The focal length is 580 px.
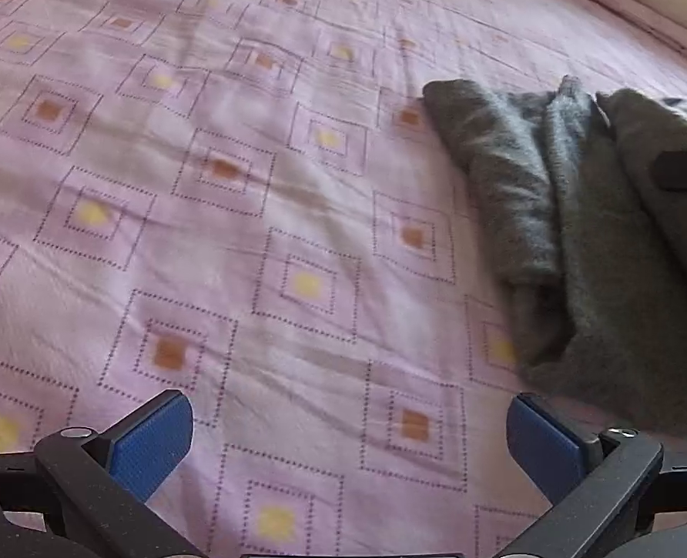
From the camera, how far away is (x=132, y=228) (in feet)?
0.63

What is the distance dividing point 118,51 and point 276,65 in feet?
0.27

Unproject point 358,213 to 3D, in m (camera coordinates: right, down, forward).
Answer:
(0.006, -0.027, 0.235)

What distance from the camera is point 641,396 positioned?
208mm

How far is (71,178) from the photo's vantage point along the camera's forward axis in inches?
7.74

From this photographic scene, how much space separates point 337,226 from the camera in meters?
0.23

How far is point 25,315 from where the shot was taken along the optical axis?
15.9cm

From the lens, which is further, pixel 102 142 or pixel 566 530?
pixel 102 142

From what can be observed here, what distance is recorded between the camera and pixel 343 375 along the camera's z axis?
186 millimetres

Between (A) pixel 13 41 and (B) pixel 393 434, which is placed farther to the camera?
(A) pixel 13 41

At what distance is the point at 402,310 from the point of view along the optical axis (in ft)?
0.69

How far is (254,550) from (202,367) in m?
0.06

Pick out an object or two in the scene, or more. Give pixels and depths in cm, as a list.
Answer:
- grey sweater [625, 248]: 24.8 cm
- pink bedspread [87, 101]: 22.2 cm

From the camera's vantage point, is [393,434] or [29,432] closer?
[29,432]

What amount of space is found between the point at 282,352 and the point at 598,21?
23.65 inches

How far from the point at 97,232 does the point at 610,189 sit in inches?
9.37

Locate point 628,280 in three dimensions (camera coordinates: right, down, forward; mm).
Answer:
(129, 1, 239)

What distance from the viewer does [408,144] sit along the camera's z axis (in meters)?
0.28
